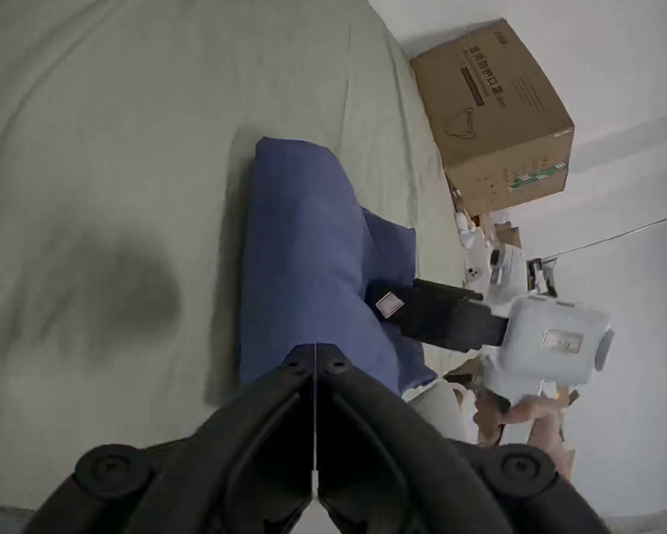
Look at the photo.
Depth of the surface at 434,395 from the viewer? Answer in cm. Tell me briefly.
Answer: 43.5 cm.
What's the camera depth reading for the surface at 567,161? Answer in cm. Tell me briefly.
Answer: Approximately 85.3 cm.
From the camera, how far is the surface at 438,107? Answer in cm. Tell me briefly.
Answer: I'd estimate 97.8 cm.
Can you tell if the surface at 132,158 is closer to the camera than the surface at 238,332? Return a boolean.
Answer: true
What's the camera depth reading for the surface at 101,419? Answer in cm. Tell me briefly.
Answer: 9.2 cm or so.
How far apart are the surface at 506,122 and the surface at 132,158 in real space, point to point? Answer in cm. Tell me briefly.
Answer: roughly 107.3 cm
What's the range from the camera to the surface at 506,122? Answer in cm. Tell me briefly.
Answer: It's roughly 81.9 cm from the lens.
